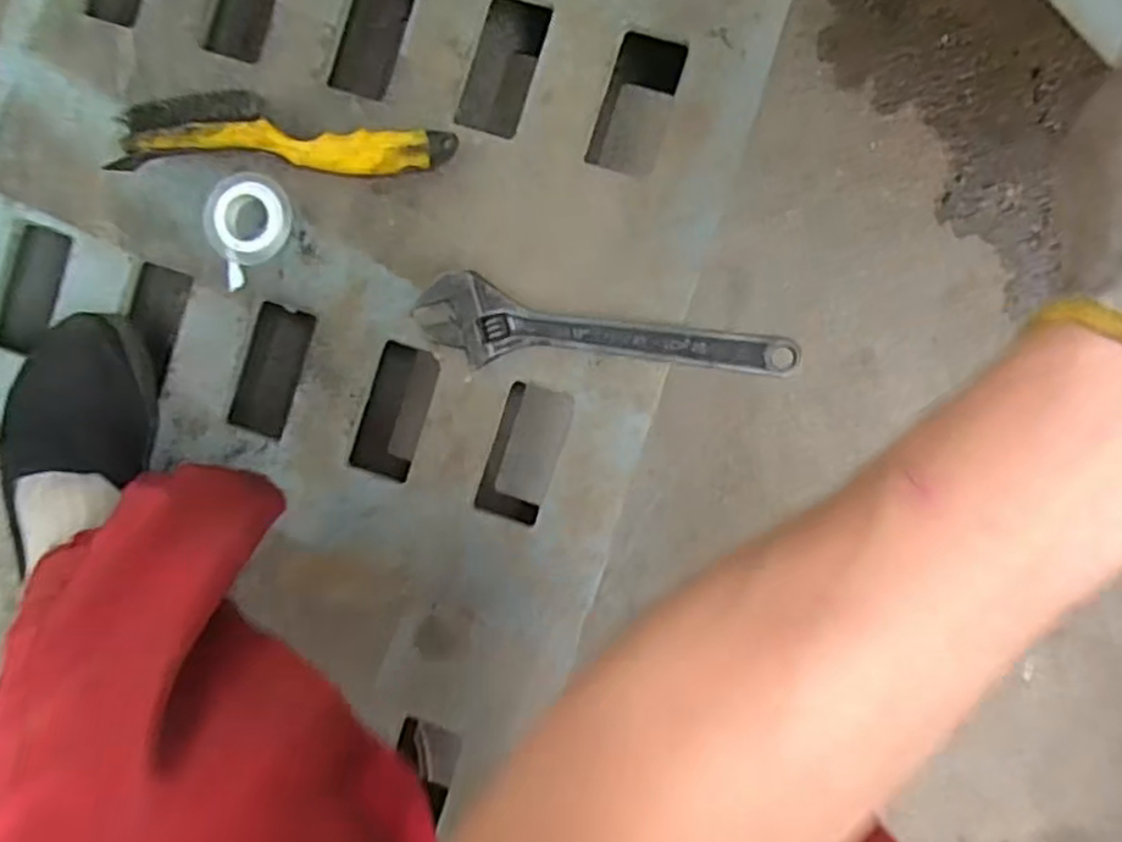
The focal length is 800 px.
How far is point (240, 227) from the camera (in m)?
0.620
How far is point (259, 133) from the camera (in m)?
0.591
